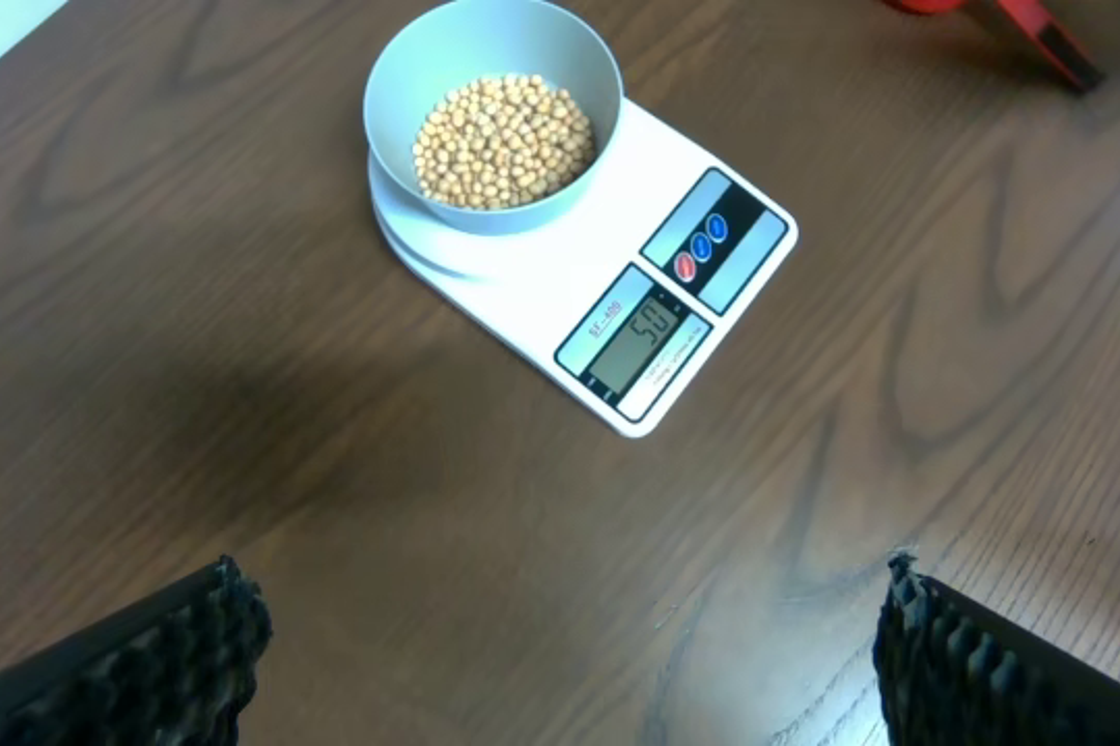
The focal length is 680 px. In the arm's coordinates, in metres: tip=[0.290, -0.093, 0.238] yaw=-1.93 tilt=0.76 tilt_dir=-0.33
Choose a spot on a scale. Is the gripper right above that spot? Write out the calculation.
Scale: at (614, 291)
Going straight down, the gripper lands at: (586, 595)
Gap right in the picture ≈ 0.014 m
Gap up in the picture ≈ 0.150 m
Picture right, in the arm's axes = (cos(yaw), sin(yaw)) = (cos(-1.93), sin(-1.93)) = (-0.352, -0.936)
Picture up, in the arm's axes = (-sin(yaw), cos(yaw)) = (0.936, -0.352)
Move = gap right × picture right + gap up × picture up = 0.014 × (-0.352, -0.936) + 0.150 × (0.936, -0.352) = (0.135, -0.066) m
New position = tip + move = (0.290, -0.093) + (0.135, -0.066) = (0.425, -0.159) m
Length of the move = √(0.135² + (-0.066)²) = 0.150 m
Lined up (within 0.02 m)? 0.150 ≥ 0.02, so no
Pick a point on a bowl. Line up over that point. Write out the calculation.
Bowl: at (471, 40)
Going straight down, the gripper lands at: (586, 595)
Gap right in the picture ≈ -0.057 m
Gap up in the picture ≈ 0.266 m
Picture right, in the arm's axes = (cos(yaw), sin(yaw)) = (cos(-1.93), sin(-1.93)) = (-0.352, -0.936)
Picture up, in the arm's axes = (-sin(yaw), cos(yaw)) = (0.936, -0.352)
Move = gap right × picture right + gap up × picture up = -0.057 × (-0.352, -0.936) + 0.266 × (0.936, -0.352) = (0.269, -0.040) m
New position = tip + move = (0.290, -0.093) + (0.269, -0.040) = (0.559, -0.133) m
Length of the move = √(0.269² + (-0.040)²) = 0.272 m
Lined up before moving (within 0.02 m)? 0.272 ≥ 0.02, so no
